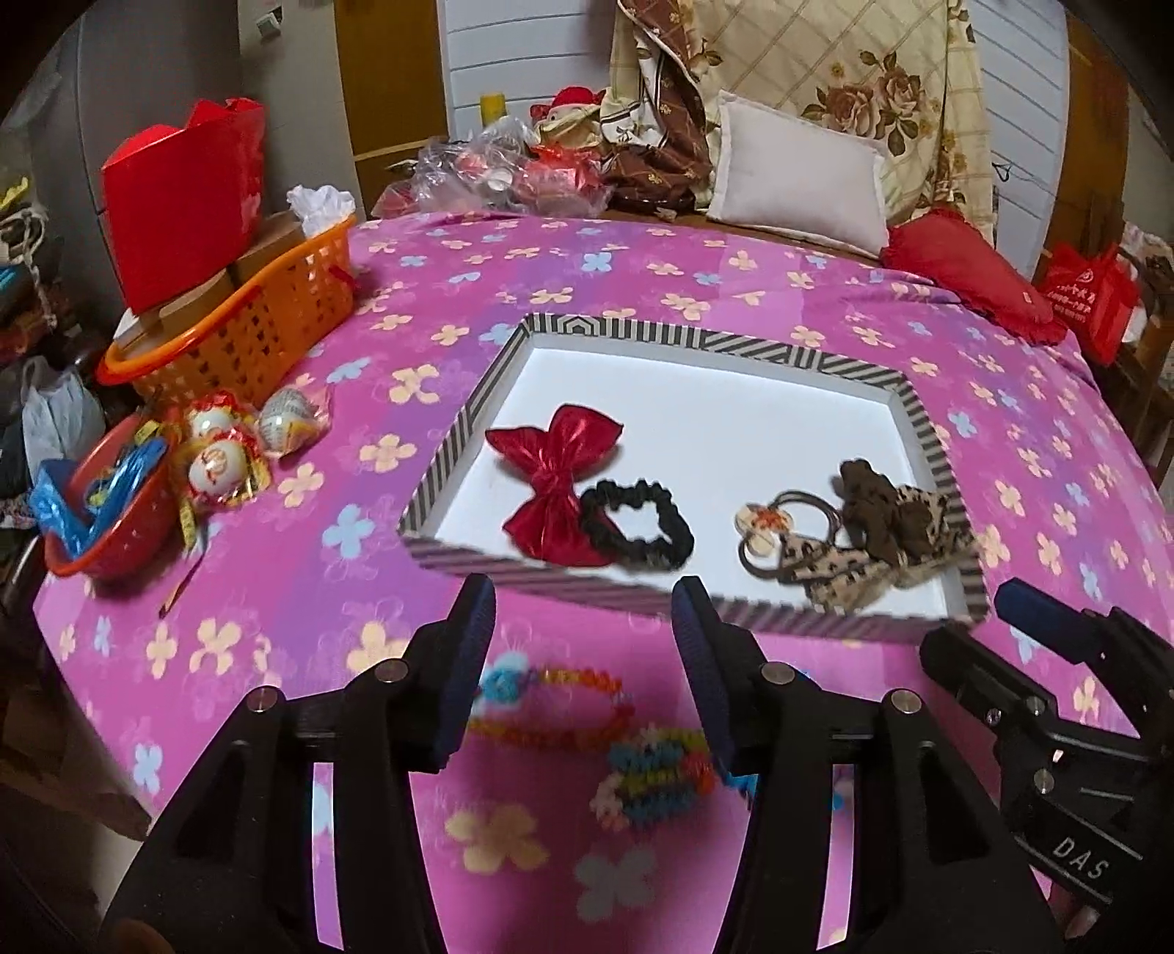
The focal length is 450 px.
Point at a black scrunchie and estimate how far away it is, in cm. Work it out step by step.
Location: (666, 551)
Opposite edges: (580, 524), (686, 524)
Span in the image = 686 − 580 = 106 px
Physical span ≈ 5.9 cm
Depth = focal length × physical span ÷ span in the image = 450 × 5.9 ÷ 106 = 25.0 cm
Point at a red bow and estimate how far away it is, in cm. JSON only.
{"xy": [544, 528], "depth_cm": 24.1}
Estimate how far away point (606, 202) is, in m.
0.788
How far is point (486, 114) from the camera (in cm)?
85.0
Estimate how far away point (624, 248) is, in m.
0.562
